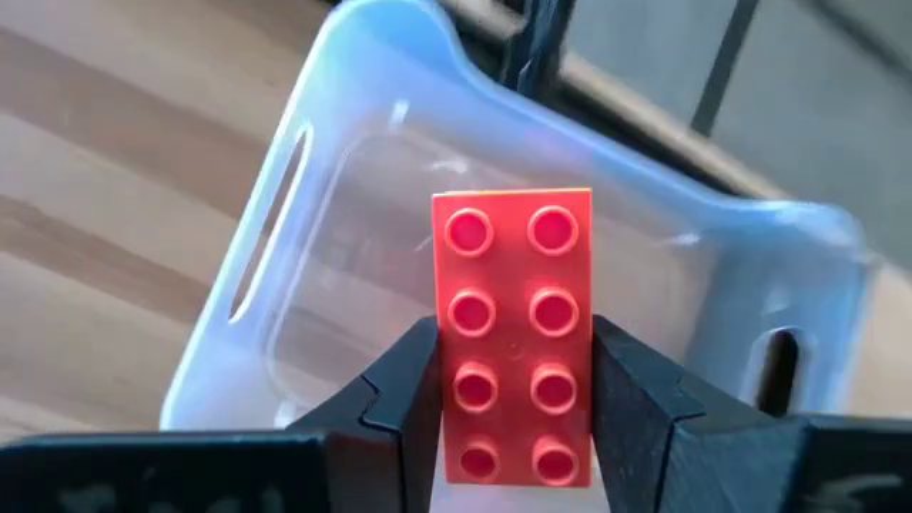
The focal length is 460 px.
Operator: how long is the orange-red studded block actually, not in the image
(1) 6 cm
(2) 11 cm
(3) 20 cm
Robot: (1)
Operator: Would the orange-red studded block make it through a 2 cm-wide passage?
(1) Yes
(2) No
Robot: (2)
